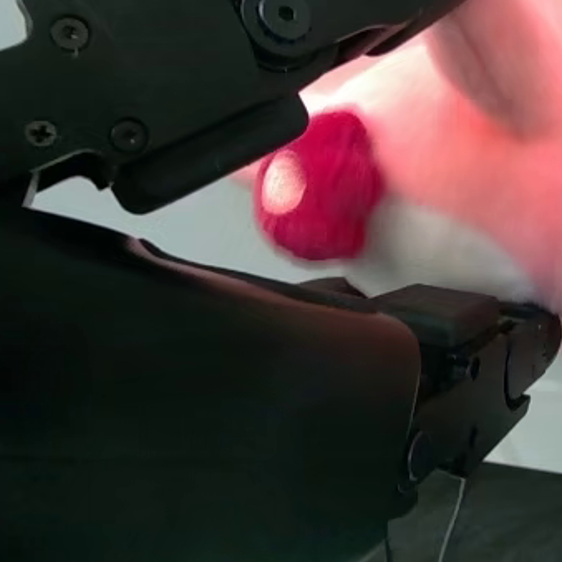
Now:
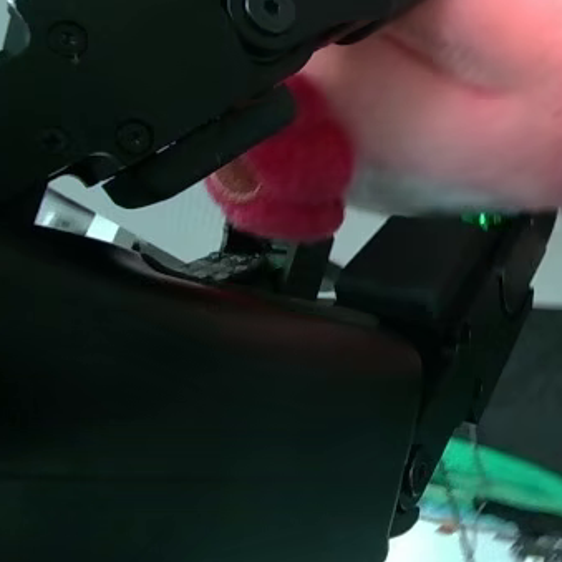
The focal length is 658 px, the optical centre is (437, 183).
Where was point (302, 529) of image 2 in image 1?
on the gripper
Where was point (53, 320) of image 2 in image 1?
on the gripper
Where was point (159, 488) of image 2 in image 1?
on the gripper
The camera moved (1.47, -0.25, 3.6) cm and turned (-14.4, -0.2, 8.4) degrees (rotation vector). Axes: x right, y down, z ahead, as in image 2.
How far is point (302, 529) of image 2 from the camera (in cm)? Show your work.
Same point in image 1: it moves with the camera, so can't triangulate
Estimated depth: about 7.4 cm
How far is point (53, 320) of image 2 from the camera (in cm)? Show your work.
Same point in image 1: it moves with the camera, so can't triangulate
Estimated depth: about 5.5 cm
